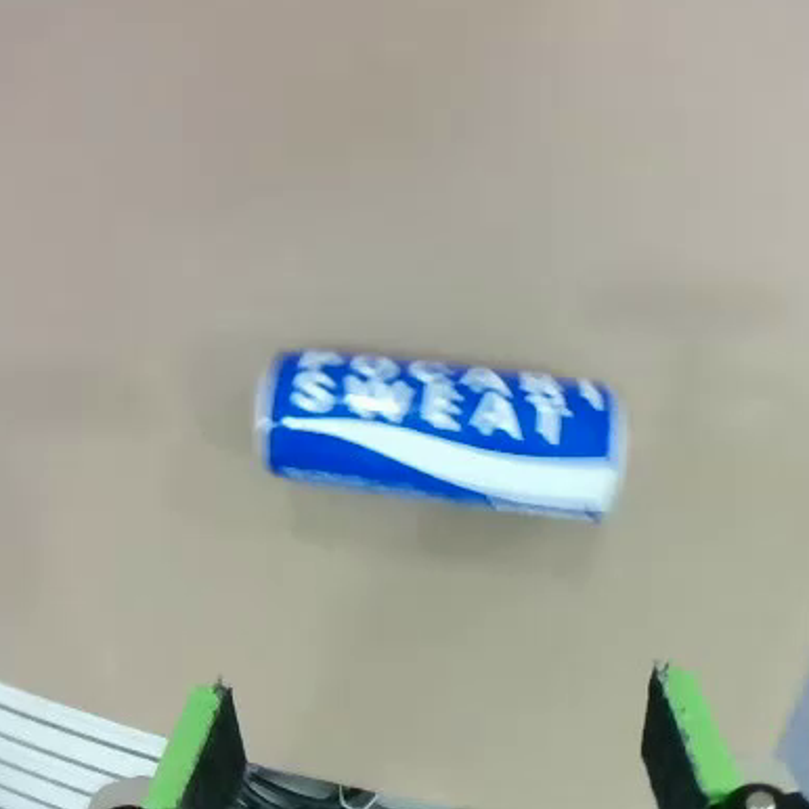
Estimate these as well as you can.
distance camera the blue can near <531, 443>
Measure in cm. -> about 26.2 centimeters
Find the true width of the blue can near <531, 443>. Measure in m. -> about 0.049 meters
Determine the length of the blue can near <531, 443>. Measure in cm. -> about 13.1 centimeters
